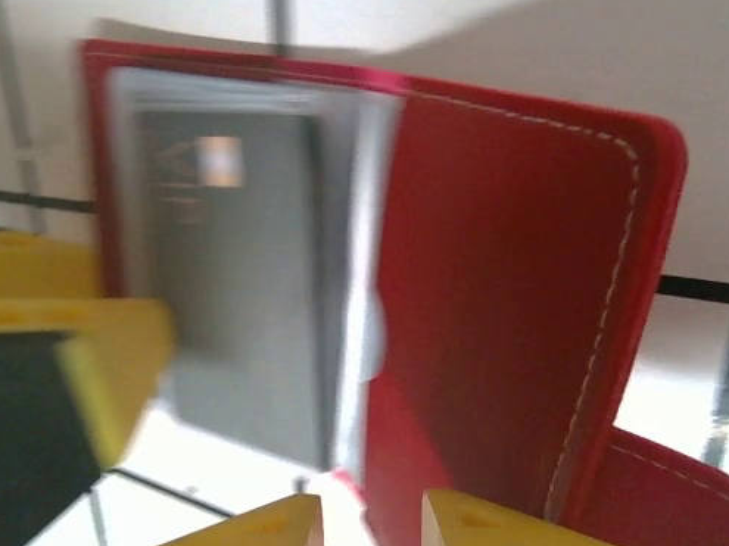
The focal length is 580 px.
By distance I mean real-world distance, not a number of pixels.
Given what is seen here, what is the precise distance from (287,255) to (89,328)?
0.148ft

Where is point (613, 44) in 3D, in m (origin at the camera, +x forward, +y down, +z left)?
(0.104, -0.040, -0.043)

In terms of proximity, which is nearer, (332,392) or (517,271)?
(517,271)

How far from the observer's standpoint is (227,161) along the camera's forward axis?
0.130m

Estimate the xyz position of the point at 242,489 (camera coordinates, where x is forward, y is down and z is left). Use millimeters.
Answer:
(182, 70, 39)

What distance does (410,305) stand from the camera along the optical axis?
0.412 ft

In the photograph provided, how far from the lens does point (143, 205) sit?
147mm

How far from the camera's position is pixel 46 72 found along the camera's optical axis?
0.558 ft

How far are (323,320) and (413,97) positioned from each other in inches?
2.01

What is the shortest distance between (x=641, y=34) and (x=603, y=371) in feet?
0.190

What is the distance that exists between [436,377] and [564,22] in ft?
0.234

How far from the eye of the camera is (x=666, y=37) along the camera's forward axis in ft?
0.328

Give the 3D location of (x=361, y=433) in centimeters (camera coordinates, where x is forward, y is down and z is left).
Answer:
(14.2, 4.0, 0.1)

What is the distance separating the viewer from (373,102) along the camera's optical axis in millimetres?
121

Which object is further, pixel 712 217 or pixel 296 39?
pixel 296 39

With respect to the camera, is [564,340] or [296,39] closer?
[564,340]

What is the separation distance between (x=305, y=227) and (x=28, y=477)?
0.077 metres

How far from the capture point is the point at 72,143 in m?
0.173

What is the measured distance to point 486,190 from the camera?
0.108 m

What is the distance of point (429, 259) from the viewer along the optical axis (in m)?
0.120
